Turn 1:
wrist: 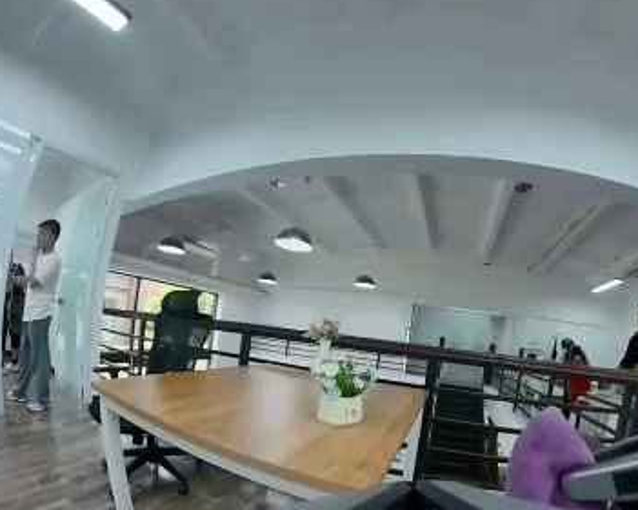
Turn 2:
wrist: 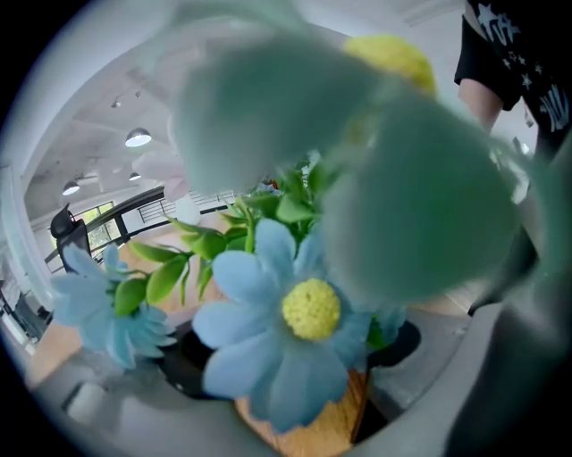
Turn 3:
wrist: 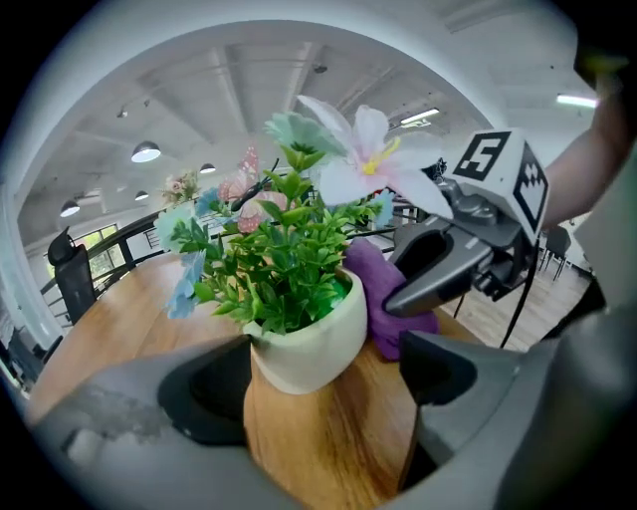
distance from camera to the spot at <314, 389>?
Maybe 0.11 metres.

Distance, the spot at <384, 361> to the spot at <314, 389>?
Just about 0.08 metres.

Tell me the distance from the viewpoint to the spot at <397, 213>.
1.82 metres or so.

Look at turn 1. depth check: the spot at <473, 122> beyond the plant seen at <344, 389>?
yes

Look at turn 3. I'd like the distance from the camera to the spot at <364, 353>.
0.15 metres or so.

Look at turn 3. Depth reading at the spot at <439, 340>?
Somewhere near 0.08 metres.

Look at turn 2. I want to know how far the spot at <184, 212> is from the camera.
That's 0.47 metres.

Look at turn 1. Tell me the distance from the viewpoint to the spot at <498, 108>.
1.56 metres from the camera.

